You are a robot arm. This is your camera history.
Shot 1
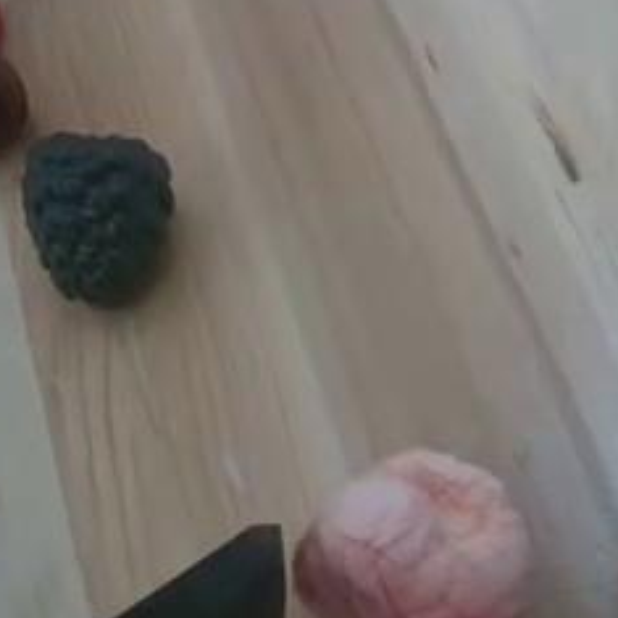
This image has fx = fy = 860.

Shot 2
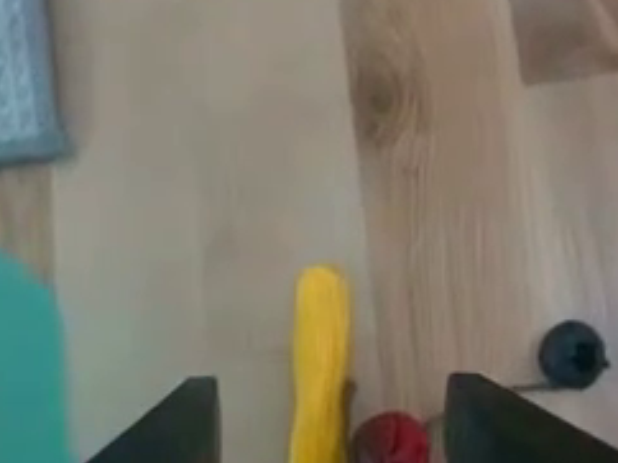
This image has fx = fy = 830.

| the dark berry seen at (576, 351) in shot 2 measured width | 1.5 cm. |
